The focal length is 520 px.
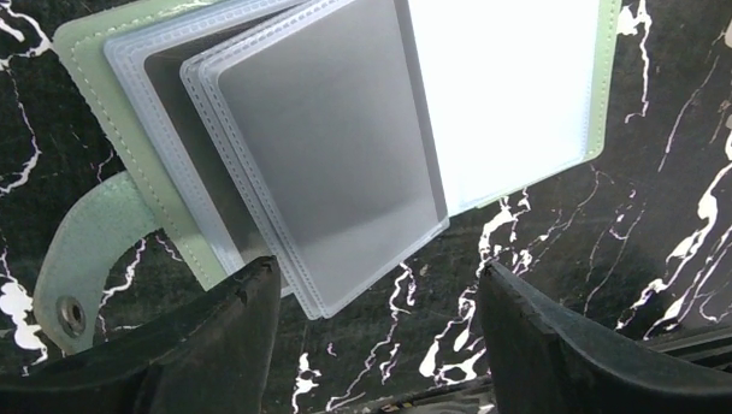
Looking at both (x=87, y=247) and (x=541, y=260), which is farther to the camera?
(x=541, y=260)

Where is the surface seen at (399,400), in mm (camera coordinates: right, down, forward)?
(17, 100, 269)

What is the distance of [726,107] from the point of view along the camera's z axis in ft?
0.740

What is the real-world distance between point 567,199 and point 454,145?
78 mm

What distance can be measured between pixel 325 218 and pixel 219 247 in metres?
0.032

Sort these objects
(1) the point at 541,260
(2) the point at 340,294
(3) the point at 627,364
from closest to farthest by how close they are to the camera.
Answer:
(3) the point at 627,364
(2) the point at 340,294
(1) the point at 541,260

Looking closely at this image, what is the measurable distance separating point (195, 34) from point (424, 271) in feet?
0.437

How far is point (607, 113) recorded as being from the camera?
20.1cm

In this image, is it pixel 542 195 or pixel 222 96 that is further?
pixel 542 195

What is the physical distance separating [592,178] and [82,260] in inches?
7.57

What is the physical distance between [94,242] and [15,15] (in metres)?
0.057

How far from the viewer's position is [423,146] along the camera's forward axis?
0.157 meters

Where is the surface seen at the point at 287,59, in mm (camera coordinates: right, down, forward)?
(-18, -34, 120)

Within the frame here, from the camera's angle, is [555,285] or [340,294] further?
[555,285]

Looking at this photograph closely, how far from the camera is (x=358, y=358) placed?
23.3 cm

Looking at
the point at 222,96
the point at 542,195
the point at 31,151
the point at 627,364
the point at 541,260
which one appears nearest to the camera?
the point at 627,364

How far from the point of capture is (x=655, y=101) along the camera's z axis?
0.679ft

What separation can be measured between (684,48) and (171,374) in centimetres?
21.1

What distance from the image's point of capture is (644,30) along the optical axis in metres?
0.183

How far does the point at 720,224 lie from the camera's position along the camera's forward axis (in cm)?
28.2

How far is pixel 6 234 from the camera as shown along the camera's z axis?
0.146m

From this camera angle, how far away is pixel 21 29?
0.120 metres

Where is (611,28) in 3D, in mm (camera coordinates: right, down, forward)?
(82, -60, 169)
